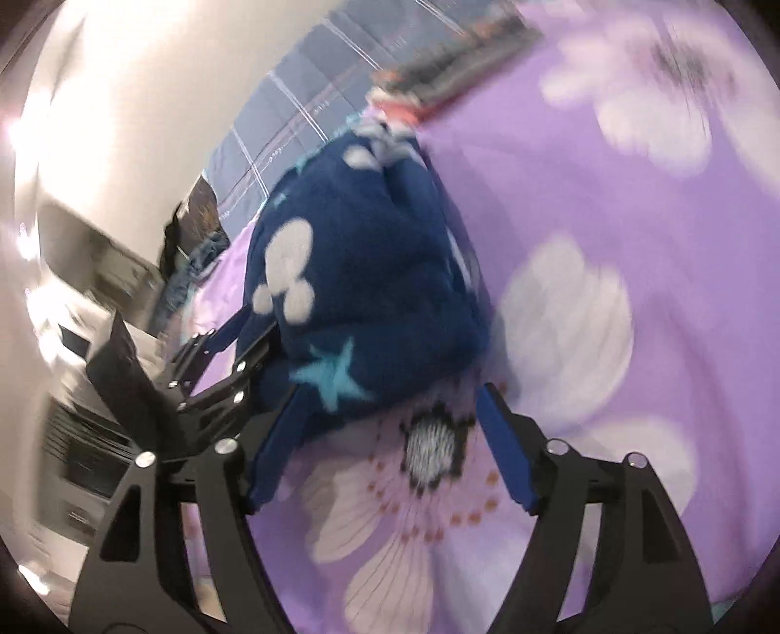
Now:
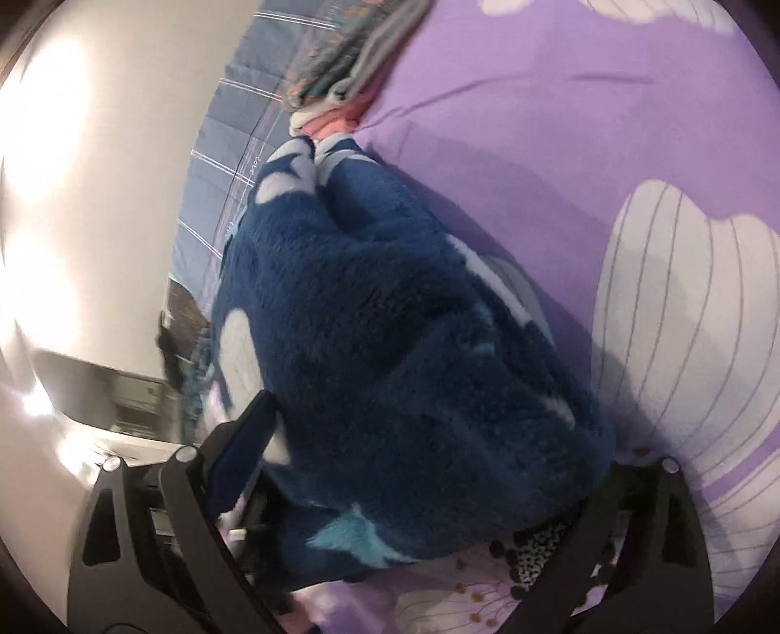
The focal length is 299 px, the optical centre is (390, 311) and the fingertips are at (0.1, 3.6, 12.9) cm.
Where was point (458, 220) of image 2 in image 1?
[456, 221]
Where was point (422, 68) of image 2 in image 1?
[484, 111]
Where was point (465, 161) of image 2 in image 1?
[476, 188]
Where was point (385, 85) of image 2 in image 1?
[454, 106]
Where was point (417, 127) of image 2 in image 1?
[462, 155]
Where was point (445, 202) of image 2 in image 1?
[454, 207]
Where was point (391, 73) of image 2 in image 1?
[462, 101]
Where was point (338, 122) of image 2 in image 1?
[410, 116]
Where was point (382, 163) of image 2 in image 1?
[429, 168]
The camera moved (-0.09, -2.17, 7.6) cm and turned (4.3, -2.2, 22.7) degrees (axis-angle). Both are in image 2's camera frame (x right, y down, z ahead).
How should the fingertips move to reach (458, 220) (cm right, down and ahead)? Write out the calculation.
Match in image 1: (456, 221)
Lens distortion: too large to triangulate
Estimated depth: about 12.1 cm
Right of the camera: about 2.9 cm
Down from the camera: about -3.8 cm
From the fingertips = (right, down, depth) - fingertips = (2.9, -3.8, 12.1) - (0.1, 3.6, 12.9) = (2.8, -7.4, -0.8) cm
Between the fingers? no
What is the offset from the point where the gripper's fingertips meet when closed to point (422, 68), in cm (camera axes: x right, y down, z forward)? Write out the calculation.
Match in image 1: (484, 111)
Lens distortion: too large to triangulate
Estimated depth: about 15.4 cm
Right of the camera: about 2.2 cm
Down from the camera: about -16.6 cm
From the fingertips = (right, down, depth) - fingertips = (2.2, -16.6, 15.4) - (0.1, 3.6, 12.9) = (2.1, -20.2, 2.5) cm
Between the fingers? no
